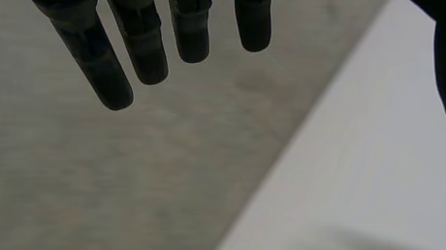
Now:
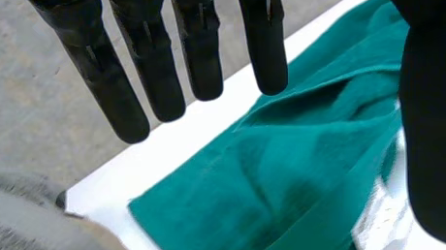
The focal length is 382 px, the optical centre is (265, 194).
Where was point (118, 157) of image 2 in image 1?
out of view
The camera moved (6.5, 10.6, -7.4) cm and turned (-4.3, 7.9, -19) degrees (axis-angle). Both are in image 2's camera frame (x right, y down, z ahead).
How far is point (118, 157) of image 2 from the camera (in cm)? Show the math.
Match in image 1: out of view, so can't triangulate
Depth by eye ~ 62.0 cm
